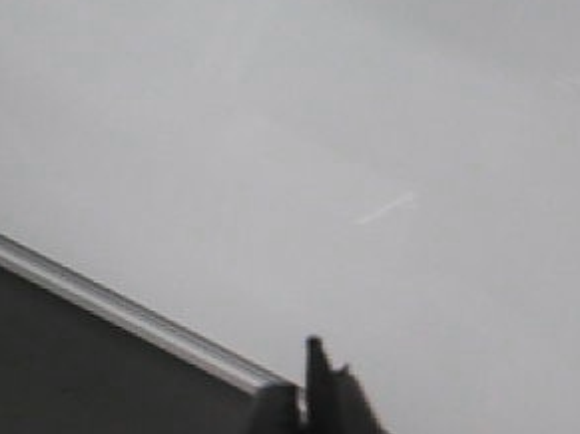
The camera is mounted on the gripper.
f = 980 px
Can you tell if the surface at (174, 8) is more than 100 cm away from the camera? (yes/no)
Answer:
no
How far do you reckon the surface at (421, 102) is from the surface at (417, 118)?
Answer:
0.7 cm
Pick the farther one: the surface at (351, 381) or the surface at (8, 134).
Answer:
the surface at (8, 134)
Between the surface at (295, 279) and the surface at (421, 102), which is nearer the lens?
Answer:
the surface at (421, 102)
